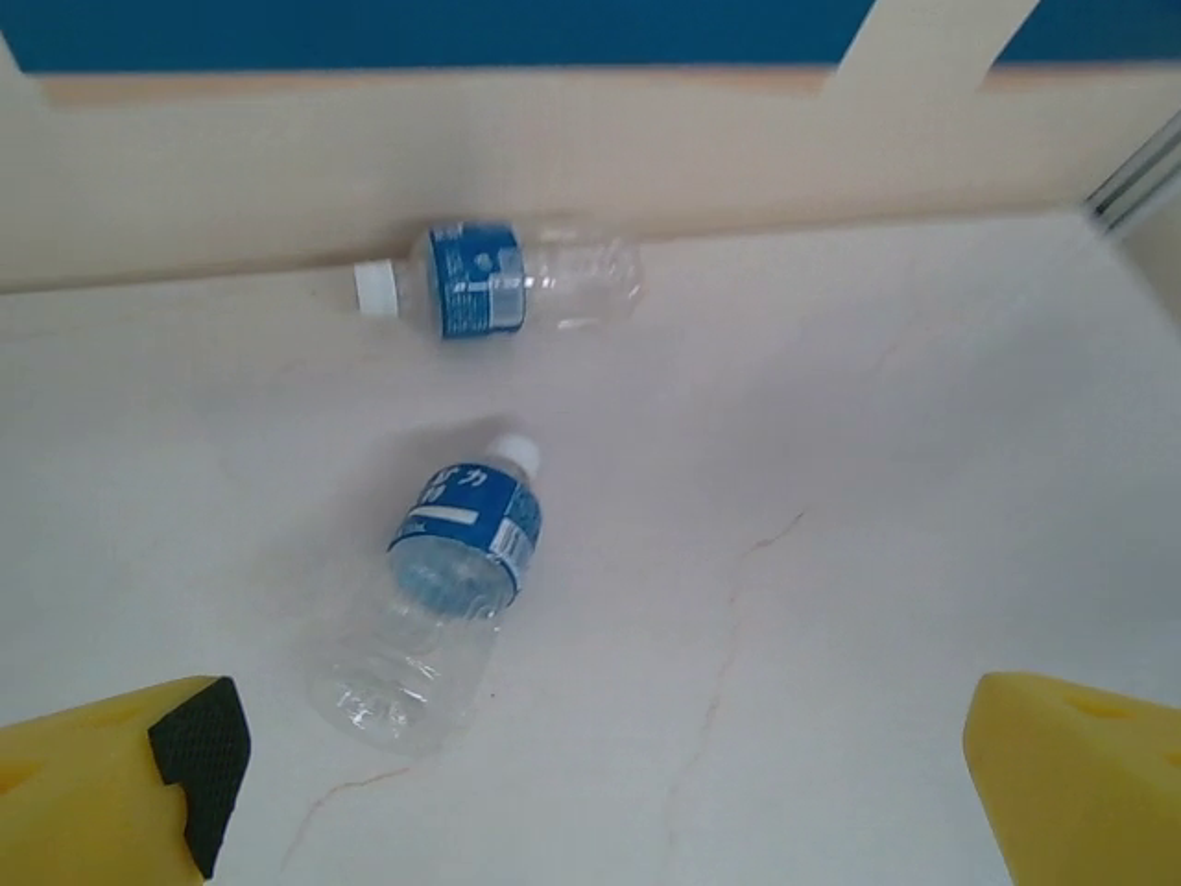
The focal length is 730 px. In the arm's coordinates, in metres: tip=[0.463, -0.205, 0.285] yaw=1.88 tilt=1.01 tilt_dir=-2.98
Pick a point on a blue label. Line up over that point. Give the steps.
Blue label: at (477, 268)
Spot straight below the gripper: (463, 831)
Gap right in the image: about -0.022 m
Gap up in the image: about 0.261 m
Image right, in the arm's axes = (cos(yaw), sin(yaw)) = (cos(1.88), sin(1.88)) = (-0.304, 0.953)
Image up, in the arm's axes = (-sin(yaw), cos(yaw)) = (-0.953, -0.304)
Move = gap right * image right + gap up * image up = -0.022 * (-0.304, 0.953) + 0.261 * (-0.953, -0.304) = (-0.242, -0.100) m
Goal = tip + move = (0.463, -0.205) + (-0.242, -0.100) = (0.221, -0.305) m
Length of the move = sqrt((-0.242)^2 + (-0.100)^2) = 0.262 m
Lined up before the move (within 0.02 m)? 0.262 >= 0.02, so no
